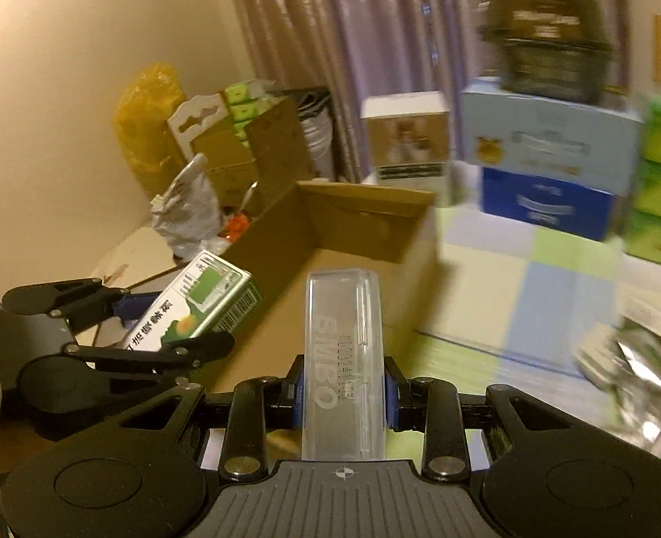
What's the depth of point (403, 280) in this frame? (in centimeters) That's 32.9 cm.
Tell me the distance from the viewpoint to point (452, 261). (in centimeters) 49.8 cm or so.
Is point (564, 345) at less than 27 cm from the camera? Nope.
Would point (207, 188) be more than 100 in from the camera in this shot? Nope.
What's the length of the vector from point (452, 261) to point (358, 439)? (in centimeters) roughly 43.1 cm
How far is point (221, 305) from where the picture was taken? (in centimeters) Looks like 21.1 cm.
